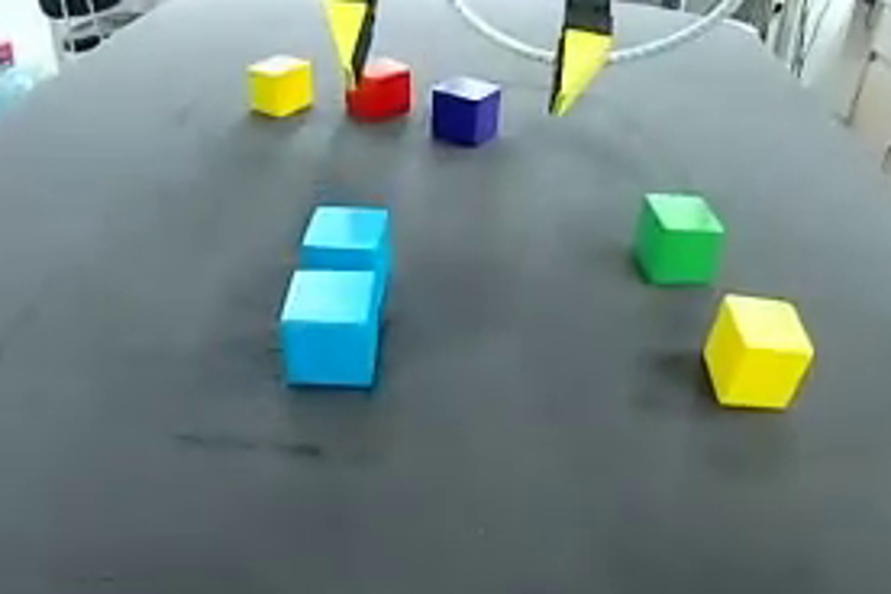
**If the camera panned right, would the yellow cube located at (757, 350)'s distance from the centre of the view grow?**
no

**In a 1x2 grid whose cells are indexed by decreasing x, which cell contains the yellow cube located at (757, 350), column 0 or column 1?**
column 0

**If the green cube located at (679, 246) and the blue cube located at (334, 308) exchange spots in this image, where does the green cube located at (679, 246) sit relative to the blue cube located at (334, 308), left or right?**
left

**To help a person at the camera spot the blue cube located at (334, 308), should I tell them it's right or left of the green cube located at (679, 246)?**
left

